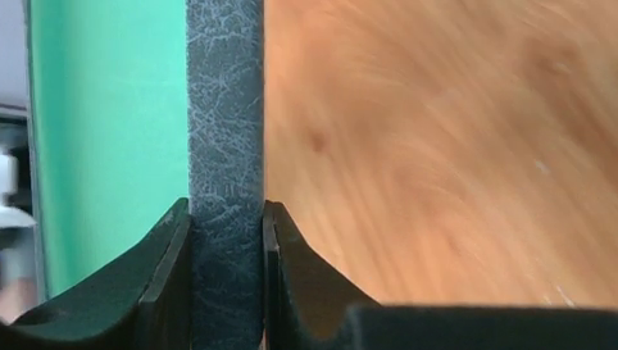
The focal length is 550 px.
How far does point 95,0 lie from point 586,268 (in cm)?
24.7

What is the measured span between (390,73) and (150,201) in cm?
22.0

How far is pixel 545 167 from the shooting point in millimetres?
292

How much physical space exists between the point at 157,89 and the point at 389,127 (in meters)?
0.21

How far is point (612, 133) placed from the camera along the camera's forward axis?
271 mm

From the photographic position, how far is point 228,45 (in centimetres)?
11.8

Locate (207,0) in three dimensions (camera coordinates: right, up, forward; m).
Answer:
(-0.022, 0.038, 0.117)

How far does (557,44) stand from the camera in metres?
0.29

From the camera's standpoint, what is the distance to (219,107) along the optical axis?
12.0 centimetres

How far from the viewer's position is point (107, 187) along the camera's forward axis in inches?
7.77

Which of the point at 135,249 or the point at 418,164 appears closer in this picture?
the point at 135,249

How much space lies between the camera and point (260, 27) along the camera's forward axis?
0.388 feet

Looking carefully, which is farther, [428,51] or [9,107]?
[9,107]

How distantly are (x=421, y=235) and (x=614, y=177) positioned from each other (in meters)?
0.11

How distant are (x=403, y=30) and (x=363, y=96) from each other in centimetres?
5.2

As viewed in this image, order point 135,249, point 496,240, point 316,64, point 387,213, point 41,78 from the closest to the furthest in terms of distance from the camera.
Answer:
point 135,249
point 41,78
point 496,240
point 387,213
point 316,64

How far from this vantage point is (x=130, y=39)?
187 millimetres

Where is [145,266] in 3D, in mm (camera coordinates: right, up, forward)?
(-28, -16, 94)

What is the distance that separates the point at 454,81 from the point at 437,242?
0.314 feet

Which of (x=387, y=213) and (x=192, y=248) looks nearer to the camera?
(x=192, y=248)

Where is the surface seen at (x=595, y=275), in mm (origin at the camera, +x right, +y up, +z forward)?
(131, -46, 271)

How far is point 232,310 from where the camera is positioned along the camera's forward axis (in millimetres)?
127

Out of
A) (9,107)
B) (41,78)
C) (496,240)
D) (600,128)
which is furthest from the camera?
(9,107)
